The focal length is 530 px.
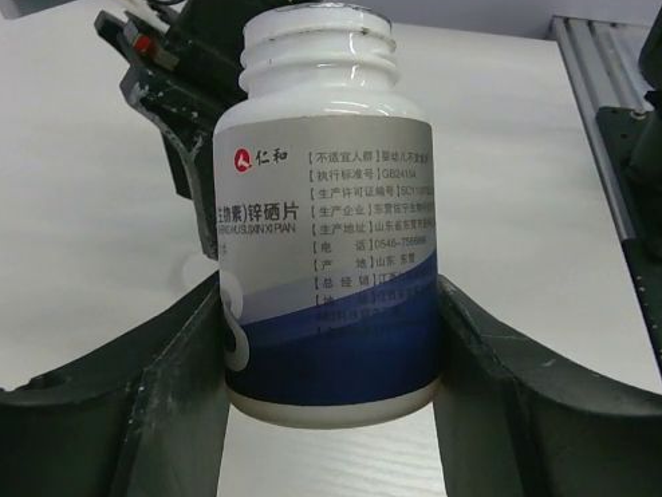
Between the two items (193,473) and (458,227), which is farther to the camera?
(458,227)

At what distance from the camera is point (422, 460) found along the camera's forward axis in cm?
29.4

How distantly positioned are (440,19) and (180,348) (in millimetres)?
698

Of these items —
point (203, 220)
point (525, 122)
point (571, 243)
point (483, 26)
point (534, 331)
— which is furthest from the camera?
point (483, 26)

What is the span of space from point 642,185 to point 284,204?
443mm

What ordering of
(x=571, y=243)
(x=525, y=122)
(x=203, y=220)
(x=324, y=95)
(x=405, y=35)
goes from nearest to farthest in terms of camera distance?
(x=324, y=95), (x=203, y=220), (x=571, y=243), (x=525, y=122), (x=405, y=35)

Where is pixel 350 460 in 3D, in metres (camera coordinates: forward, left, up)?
(0.292, -0.011, -0.116)

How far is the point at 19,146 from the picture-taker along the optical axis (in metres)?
0.451

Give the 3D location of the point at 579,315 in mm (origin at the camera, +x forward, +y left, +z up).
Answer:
(364, -172, -46)

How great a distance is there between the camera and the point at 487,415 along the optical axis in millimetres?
88

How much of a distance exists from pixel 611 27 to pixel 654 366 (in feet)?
1.654

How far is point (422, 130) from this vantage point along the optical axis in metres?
0.108

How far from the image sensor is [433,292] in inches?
4.44

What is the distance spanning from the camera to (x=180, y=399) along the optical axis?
3.70 inches

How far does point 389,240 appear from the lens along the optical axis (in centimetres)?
10.2

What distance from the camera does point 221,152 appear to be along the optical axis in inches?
4.25

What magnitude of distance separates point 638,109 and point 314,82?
535 millimetres

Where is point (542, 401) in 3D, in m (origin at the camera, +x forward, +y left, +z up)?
(0.066, -0.026, -0.019)

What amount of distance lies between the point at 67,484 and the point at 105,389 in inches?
0.54

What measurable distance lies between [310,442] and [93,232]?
0.226 m

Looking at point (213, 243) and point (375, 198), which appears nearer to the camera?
point (375, 198)

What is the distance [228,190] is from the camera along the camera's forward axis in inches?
4.20

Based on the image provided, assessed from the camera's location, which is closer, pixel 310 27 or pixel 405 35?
pixel 310 27
